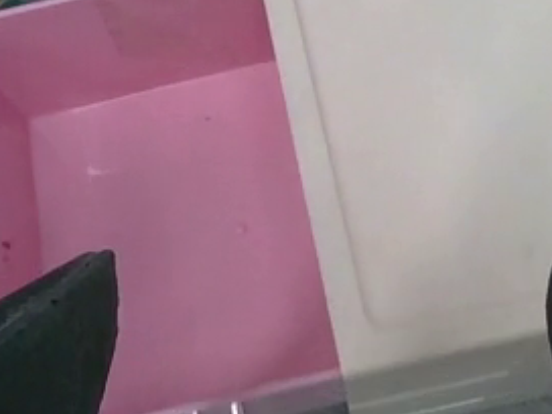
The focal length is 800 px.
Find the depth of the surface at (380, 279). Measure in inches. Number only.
8.9
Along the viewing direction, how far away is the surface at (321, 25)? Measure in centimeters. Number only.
25.7
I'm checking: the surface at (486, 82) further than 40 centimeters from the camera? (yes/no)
no
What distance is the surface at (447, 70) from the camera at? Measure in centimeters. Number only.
24.7
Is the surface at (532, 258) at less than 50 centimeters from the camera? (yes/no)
yes
